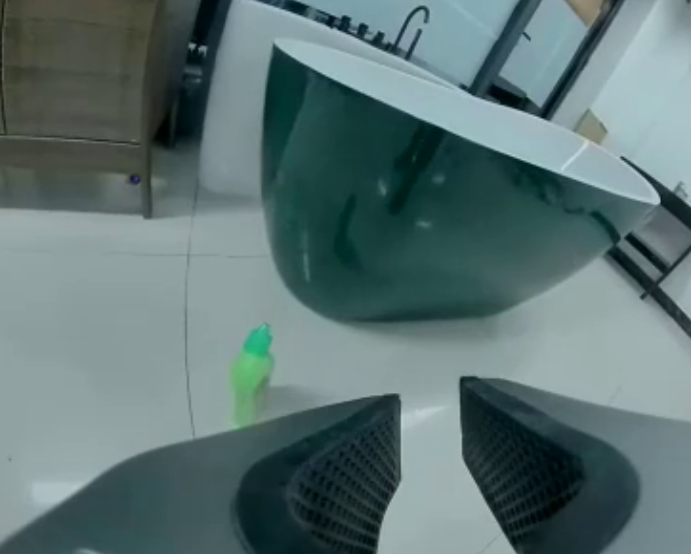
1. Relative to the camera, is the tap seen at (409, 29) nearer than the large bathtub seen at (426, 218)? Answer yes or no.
No.
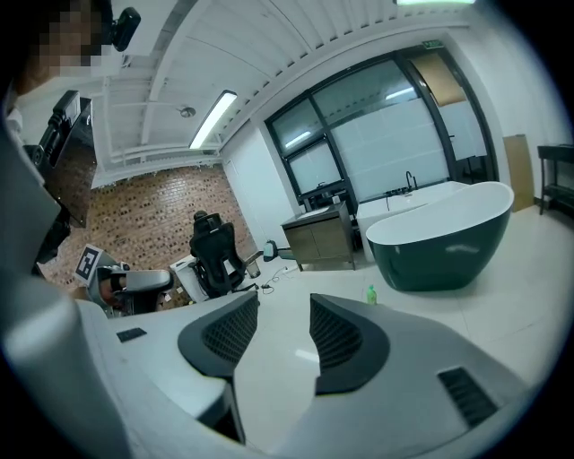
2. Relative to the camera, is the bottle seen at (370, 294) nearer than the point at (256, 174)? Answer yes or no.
Yes.
